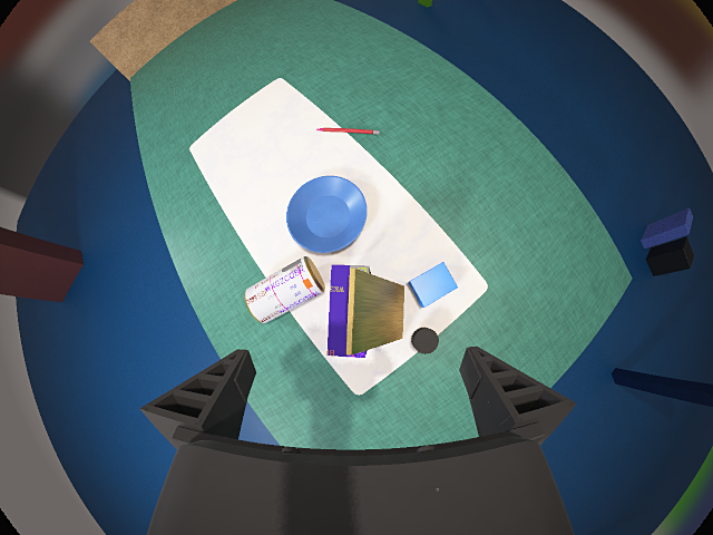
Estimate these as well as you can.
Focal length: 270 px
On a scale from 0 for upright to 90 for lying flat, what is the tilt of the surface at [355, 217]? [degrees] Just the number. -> 57
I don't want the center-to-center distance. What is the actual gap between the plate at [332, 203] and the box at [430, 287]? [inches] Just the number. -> 4.4
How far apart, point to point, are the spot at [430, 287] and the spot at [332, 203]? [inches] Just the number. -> 8.9
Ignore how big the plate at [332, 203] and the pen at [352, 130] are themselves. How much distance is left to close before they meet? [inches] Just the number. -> 4.6
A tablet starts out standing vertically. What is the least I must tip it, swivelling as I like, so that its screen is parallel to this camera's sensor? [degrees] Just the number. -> 80
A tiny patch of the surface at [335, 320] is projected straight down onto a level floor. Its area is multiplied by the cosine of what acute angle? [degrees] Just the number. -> 0
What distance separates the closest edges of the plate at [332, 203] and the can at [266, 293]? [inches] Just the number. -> 0.5
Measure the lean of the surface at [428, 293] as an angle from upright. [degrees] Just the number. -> 90
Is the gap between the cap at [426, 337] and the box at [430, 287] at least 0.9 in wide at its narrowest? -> Yes.
